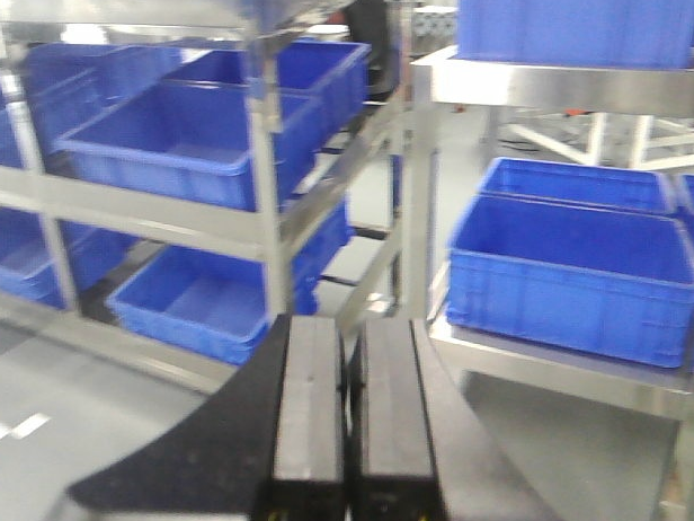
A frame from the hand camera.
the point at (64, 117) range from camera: 1.5 m
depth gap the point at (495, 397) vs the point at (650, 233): 0.3 m
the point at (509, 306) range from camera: 1.0 m
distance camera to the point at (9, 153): 1.4 m
